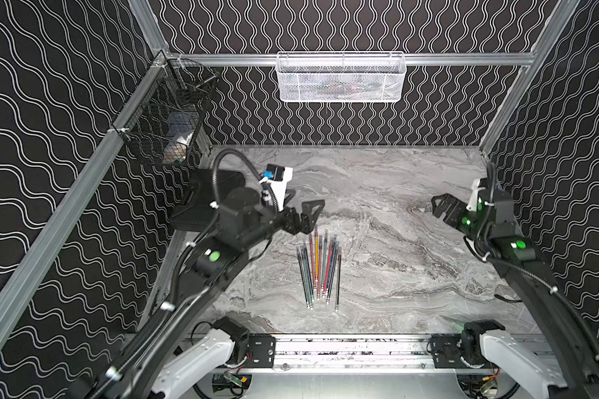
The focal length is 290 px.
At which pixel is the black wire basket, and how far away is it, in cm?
(163, 125), 95.4 cm
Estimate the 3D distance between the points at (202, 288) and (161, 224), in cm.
59.6
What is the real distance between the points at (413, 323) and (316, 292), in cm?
28.5
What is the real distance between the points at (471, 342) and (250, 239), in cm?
55.2
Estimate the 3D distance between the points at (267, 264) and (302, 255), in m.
0.11
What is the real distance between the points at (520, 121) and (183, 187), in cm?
125.3
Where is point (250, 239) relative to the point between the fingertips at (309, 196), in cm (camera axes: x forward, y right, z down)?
-14.3, -9.9, 7.1
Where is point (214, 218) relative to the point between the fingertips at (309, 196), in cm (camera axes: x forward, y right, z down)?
-17.7, -15.4, 2.7
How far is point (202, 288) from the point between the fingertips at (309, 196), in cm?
30.5
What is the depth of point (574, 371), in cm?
41.3
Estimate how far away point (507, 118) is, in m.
1.12
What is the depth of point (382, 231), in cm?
98.5
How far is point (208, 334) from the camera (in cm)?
63.0
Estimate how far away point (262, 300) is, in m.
0.85
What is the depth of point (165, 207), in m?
0.97
